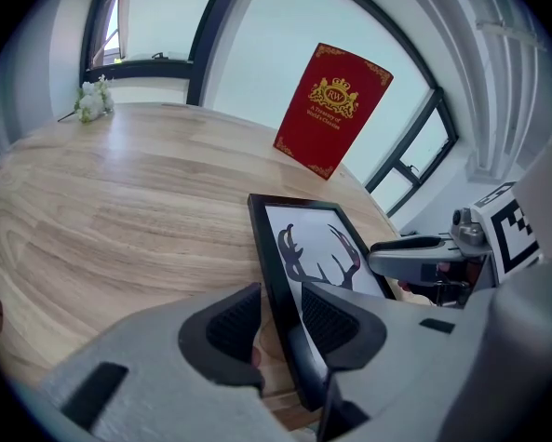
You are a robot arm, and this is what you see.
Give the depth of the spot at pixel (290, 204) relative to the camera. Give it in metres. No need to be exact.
0.17 metres
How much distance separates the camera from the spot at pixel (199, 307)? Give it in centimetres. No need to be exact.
7 centimetres
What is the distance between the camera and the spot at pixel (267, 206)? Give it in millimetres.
157 millimetres
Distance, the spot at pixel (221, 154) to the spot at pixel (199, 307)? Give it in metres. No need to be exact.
0.23 metres
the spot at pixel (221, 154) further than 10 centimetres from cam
Yes
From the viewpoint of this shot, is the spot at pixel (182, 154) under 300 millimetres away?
Yes
